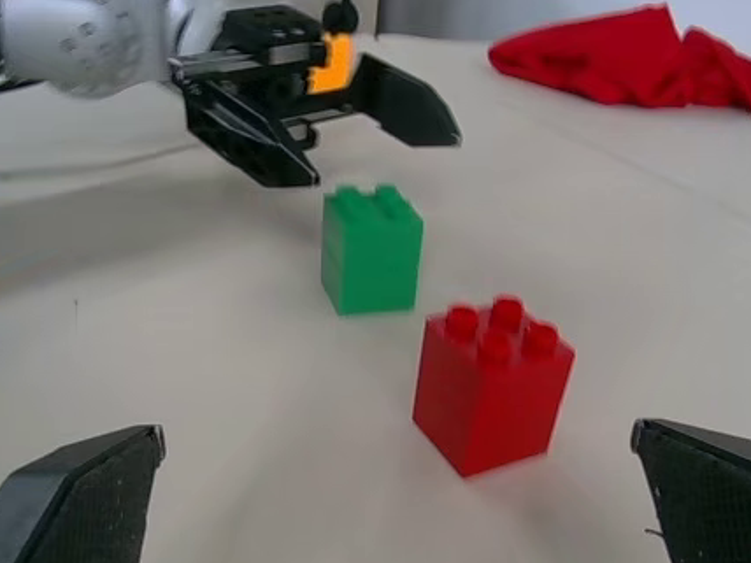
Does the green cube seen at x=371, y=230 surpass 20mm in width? Yes.
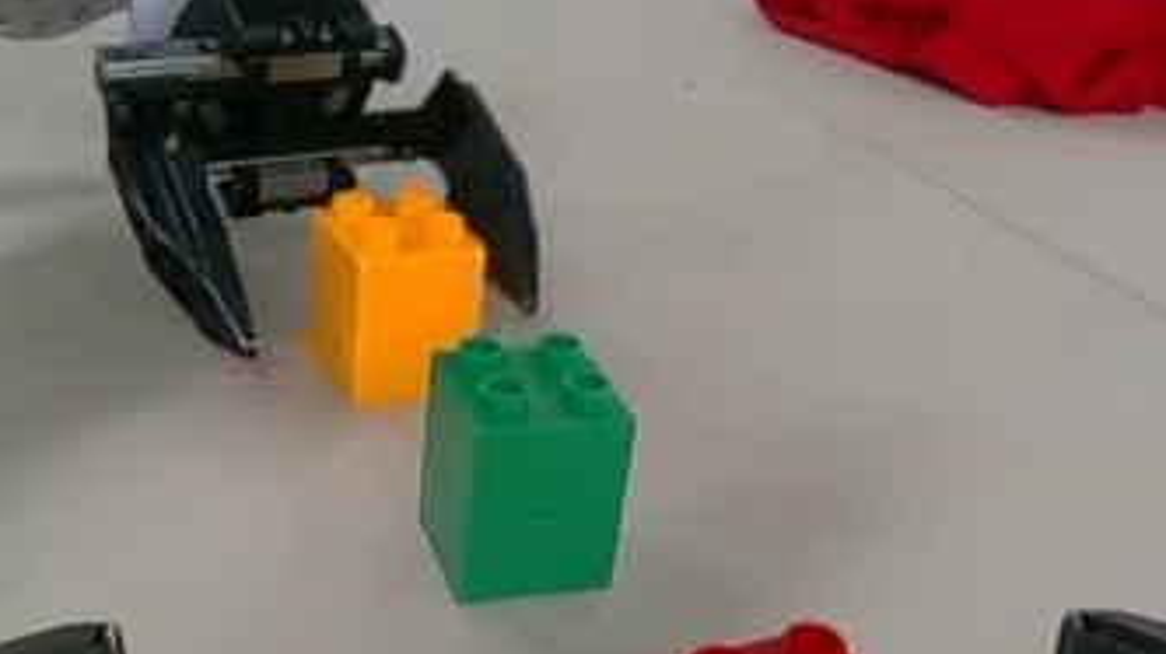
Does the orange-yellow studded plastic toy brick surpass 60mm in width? No.
